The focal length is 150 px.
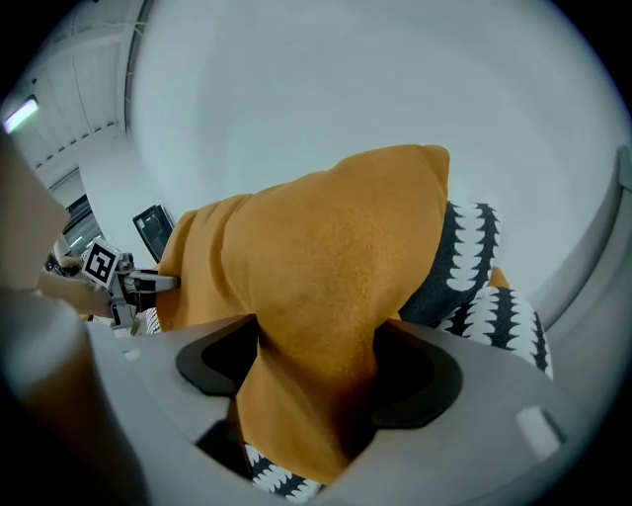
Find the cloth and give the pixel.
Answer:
(305, 395)

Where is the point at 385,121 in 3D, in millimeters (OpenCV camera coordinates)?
(128, -241, 209)

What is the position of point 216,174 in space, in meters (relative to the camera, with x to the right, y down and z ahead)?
(-0.390, -0.300, 0.483)

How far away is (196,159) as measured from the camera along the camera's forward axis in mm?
490

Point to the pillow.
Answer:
(326, 247)

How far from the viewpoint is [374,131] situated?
0.228m

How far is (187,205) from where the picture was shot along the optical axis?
0.777 metres

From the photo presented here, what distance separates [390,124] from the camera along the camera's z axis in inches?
8.23

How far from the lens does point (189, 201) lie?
73.4 cm

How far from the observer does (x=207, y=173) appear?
1.648ft

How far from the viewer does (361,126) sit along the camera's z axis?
0.767 ft

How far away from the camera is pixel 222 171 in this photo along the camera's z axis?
1.510ft
